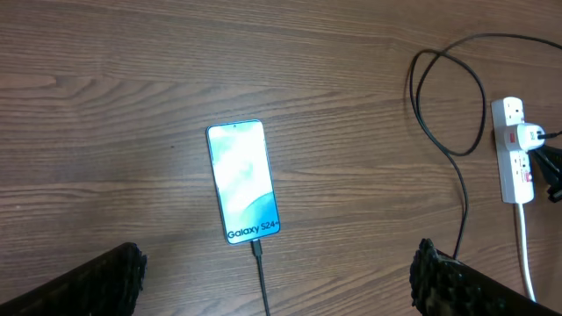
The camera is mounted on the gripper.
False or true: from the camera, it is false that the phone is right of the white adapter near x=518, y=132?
true
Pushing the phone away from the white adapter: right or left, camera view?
left
